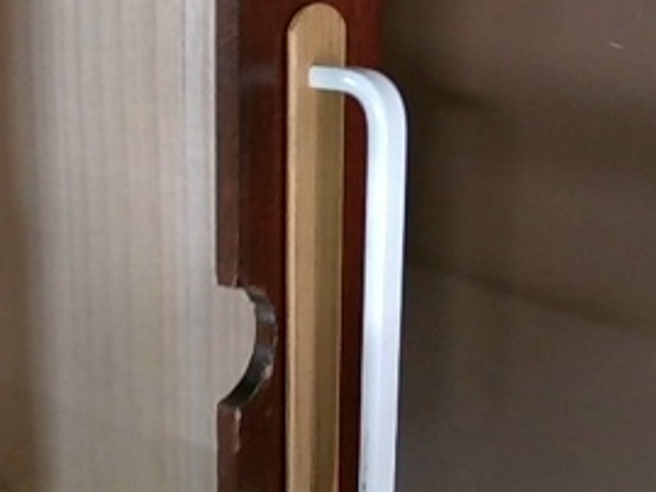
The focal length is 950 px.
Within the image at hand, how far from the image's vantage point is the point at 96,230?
450 mm

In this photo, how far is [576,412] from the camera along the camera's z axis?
43.7 centimetres

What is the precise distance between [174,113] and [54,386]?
0.560 ft

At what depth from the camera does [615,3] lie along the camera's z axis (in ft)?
1.257

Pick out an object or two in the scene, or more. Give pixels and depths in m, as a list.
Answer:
- white loop handle (384,293): 0.318 m

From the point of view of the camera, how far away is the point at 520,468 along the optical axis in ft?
1.520

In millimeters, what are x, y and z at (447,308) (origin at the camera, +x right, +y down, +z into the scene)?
(60, 31, 472)

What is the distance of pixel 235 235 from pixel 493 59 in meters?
0.179

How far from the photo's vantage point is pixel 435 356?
1.589 feet

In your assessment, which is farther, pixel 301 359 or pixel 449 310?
pixel 449 310

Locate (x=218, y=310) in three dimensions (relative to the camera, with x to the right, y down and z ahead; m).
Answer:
(-0.046, 0.027, 0.414)

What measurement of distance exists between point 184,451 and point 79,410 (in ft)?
0.231

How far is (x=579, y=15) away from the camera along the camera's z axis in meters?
0.395

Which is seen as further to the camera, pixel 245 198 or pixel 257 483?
pixel 257 483

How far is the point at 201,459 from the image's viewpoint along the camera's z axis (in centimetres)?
44.2

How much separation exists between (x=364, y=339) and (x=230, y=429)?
0.054m

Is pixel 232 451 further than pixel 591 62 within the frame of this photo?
No

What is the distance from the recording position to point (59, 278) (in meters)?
0.473
